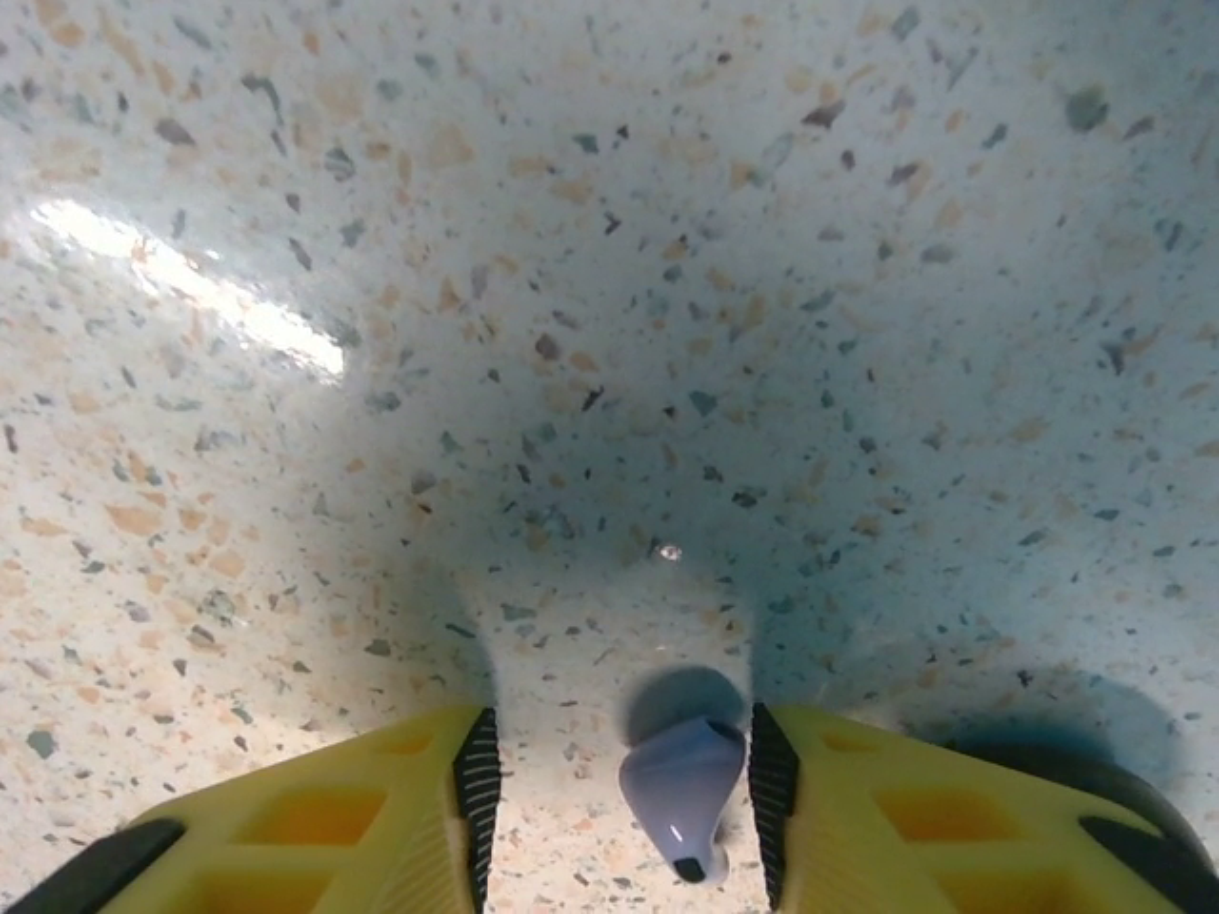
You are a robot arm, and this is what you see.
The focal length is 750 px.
Query: what depth is the earbud at
Answer in m.
Result: 0.089 m
Query: Let's figure out how wide the earbud is. Answer in m.
Result: 0.013 m
